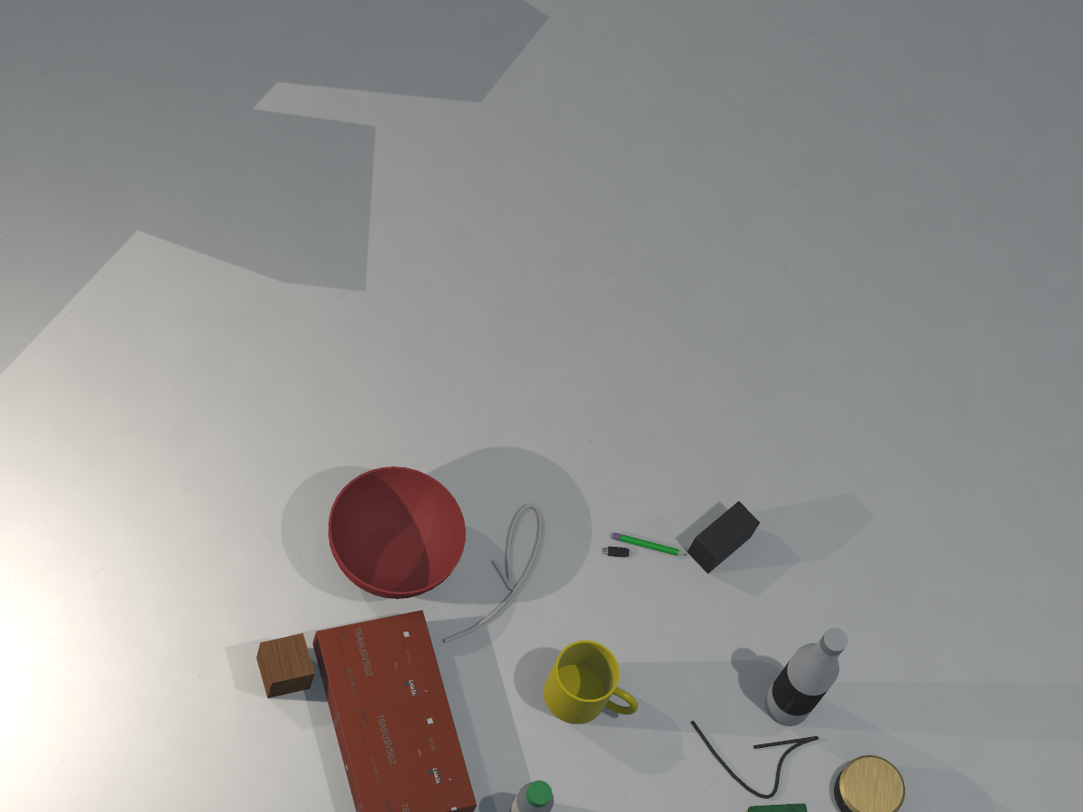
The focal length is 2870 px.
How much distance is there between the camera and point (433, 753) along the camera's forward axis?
11.449ft

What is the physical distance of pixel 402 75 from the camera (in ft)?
12.96

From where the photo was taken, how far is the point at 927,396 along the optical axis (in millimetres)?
3880

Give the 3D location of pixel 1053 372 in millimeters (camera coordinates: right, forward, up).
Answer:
(702, 3932, 46)

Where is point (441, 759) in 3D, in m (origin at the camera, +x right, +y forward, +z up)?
(-0.121, 3.489, -0.430)

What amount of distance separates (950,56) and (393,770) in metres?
1.39

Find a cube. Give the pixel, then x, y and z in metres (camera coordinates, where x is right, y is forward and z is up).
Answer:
(285,665), at (-0.312, 3.494, -0.316)

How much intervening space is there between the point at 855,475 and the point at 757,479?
5.31 inches

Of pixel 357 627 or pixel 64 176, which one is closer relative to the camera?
pixel 357 627

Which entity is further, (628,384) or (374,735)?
(628,384)

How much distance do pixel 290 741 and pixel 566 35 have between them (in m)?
1.12

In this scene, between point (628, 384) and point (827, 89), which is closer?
point (628, 384)

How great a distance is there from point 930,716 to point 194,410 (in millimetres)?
1023

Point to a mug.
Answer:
(585, 684)

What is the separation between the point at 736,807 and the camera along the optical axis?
3577 millimetres

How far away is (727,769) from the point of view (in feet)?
11.79

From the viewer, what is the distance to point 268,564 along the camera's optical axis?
11.829ft

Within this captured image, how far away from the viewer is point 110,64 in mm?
3876

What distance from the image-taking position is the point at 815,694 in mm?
3531
